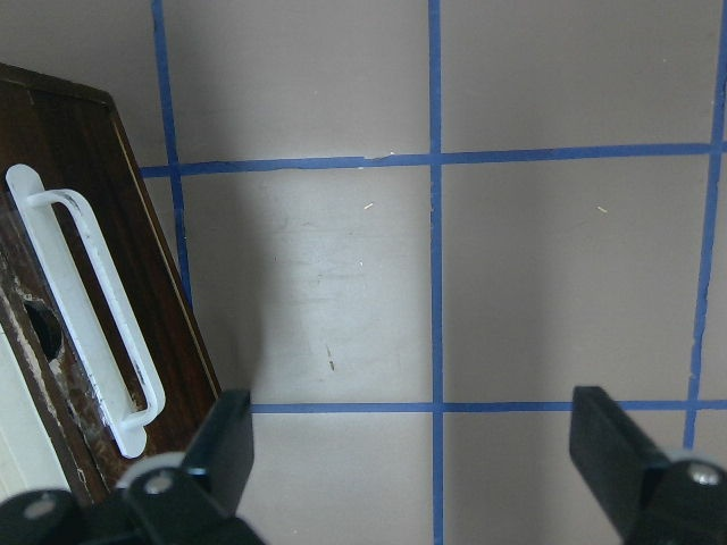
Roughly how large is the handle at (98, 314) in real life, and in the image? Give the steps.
Actual size ≈ 15.9 cm
Opposite edges: (47, 191), (144, 425)
Size in the image = sqrt((144 - 47)^2 + (425 - 191)^2) = 253 px
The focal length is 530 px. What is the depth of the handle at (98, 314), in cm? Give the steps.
Depth = focal length * actual size / size in the image = 530 * 15.9 / 253 = 33.3 cm
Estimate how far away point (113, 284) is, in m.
0.332
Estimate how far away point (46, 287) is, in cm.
32.1
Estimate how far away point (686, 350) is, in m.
0.485
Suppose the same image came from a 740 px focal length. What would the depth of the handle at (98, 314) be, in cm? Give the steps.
Depth = focal length * actual size / size in the image = 740 * 15.9 / 253 = 46.5 cm
